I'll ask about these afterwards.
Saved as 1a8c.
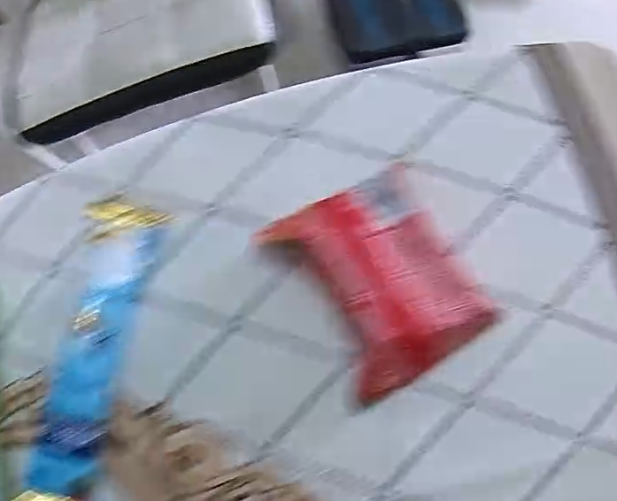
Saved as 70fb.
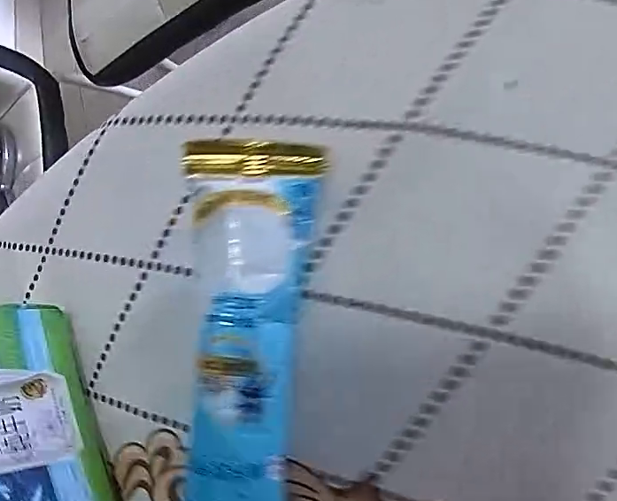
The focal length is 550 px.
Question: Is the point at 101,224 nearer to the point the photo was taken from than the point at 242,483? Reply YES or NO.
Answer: NO

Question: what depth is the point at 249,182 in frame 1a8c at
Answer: 30.3 centimeters

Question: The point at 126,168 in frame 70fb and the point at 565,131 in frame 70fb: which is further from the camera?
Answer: the point at 126,168 in frame 70fb

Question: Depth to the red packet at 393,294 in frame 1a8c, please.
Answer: 24.3 centimeters

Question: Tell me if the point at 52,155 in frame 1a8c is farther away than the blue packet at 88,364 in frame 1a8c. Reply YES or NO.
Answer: YES

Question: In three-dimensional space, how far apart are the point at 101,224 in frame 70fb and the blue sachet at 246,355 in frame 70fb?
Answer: 9.8 centimeters

